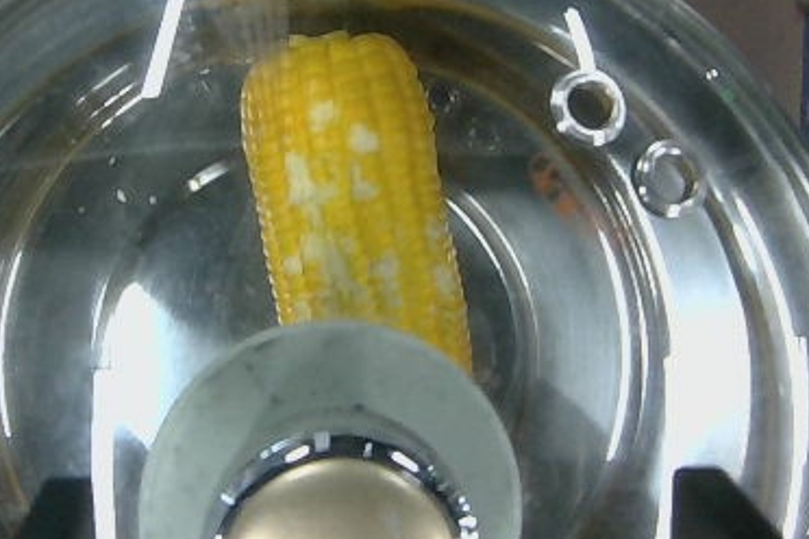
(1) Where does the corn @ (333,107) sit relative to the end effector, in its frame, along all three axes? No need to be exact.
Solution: left by 0 in, then up by 2 in, then forward by 4 in
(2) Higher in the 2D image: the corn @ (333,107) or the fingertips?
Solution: the corn @ (333,107)
